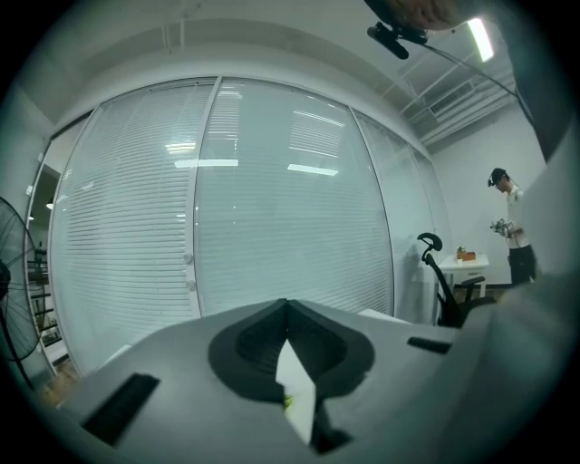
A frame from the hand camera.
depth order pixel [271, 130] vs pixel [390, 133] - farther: Pixel [390, 133]
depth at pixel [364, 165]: 82.7 centimetres
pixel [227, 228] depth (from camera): 48.2 centimetres
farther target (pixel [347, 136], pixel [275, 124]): Pixel [347, 136]
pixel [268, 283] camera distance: 50.4 centimetres
